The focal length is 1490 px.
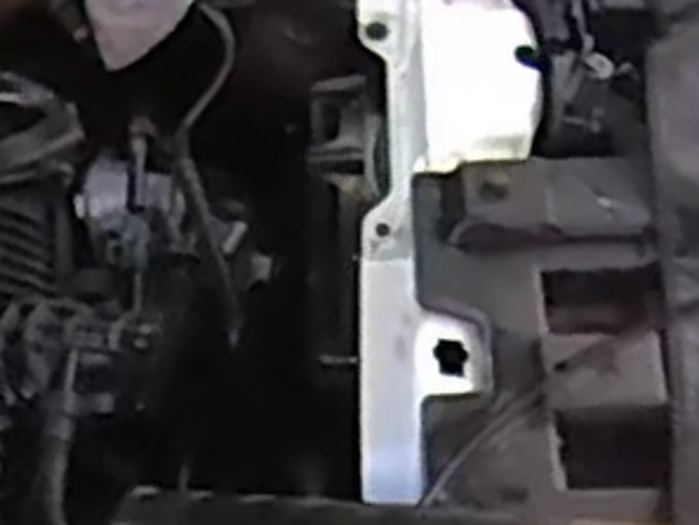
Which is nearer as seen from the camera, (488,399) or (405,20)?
(488,399)

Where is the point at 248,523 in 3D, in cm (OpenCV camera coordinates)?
(-3.8, 9.7, 55.1)

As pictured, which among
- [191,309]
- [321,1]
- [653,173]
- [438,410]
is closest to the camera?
[438,410]

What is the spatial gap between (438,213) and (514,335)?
3.96 inches

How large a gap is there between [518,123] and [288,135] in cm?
26.1

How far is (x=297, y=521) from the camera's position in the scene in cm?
53.6

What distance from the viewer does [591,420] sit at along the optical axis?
0.73m

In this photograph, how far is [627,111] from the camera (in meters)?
0.87

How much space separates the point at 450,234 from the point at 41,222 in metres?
0.31

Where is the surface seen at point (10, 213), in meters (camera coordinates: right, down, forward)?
(-0.224, -0.033, 0.973)

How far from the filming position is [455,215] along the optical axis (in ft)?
2.71

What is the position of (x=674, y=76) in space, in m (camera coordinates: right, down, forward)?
(0.183, -0.105, 0.847)

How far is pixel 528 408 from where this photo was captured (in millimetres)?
737

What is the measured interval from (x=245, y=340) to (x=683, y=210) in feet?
0.96

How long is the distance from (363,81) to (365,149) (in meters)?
0.05

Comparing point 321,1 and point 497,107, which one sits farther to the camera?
point 321,1

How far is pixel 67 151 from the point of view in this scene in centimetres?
103.7

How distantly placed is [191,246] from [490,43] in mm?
238

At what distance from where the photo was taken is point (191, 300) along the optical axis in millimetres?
925

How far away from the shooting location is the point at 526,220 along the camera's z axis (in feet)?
2.66

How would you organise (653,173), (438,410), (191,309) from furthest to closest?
(191,309), (653,173), (438,410)

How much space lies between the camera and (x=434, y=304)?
792 mm

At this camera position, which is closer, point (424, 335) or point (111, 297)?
point (424, 335)
